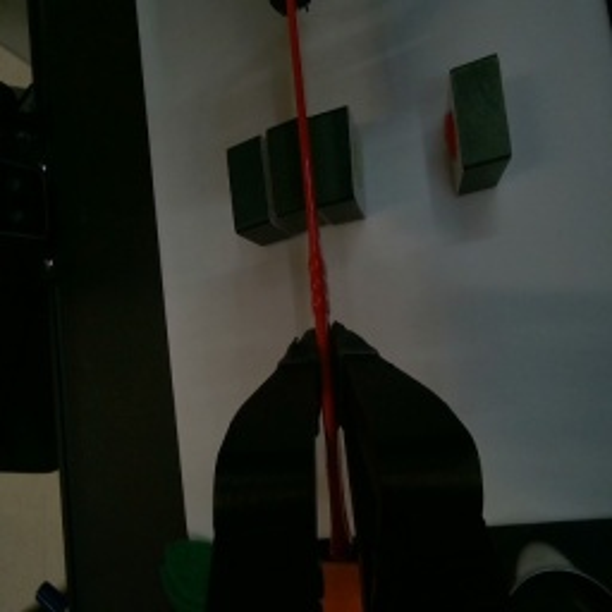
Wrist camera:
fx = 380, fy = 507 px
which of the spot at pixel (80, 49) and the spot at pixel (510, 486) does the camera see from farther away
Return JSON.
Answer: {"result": "spot at pixel (80, 49)"}
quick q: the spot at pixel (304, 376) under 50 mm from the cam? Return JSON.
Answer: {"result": false}
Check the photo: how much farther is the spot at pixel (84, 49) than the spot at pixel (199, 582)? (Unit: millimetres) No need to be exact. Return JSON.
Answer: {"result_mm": 53}
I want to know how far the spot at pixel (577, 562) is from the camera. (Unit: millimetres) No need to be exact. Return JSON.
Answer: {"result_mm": 184}
